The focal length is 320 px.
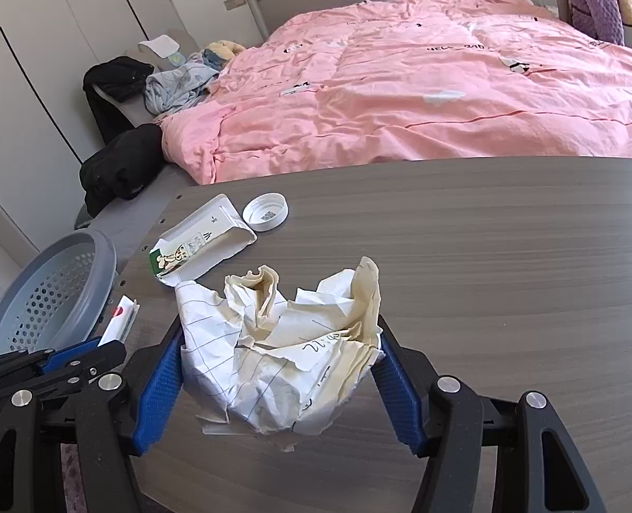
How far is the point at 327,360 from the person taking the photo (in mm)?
104

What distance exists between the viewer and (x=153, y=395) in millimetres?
73

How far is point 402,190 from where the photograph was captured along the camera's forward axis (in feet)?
0.852

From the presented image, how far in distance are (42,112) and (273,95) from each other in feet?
4.203

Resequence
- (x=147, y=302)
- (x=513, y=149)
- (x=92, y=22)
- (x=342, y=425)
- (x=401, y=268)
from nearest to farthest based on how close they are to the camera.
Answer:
(x=342, y=425)
(x=401, y=268)
(x=147, y=302)
(x=513, y=149)
(x=92, y=22)

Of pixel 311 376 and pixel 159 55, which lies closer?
pixel 311 376

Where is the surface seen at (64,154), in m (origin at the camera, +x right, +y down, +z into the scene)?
(-1.265, -0.510, 1.209)

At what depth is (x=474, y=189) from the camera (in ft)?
0.777

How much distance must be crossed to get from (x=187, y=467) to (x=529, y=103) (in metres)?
0.651

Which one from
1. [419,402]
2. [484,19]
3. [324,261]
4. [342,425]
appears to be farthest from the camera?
[484,19]

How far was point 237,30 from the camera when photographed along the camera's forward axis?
6.503 feet

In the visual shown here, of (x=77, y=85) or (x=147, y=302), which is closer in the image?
(x=147, y=302)

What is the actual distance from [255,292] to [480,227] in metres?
0.171

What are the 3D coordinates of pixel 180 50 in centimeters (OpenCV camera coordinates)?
(-84.2, -133.1, 164.1)

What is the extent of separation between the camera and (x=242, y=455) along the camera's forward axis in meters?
0.153

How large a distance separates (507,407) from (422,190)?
0.672 ft

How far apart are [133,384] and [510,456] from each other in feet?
0.337

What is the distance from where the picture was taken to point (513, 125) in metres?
0.394

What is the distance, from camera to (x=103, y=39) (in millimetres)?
1308

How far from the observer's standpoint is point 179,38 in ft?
5.409

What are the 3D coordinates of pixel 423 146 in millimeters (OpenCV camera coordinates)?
(162, -160, 440)

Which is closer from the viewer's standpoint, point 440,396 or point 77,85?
point 440,396

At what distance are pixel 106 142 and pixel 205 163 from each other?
1.239 meters
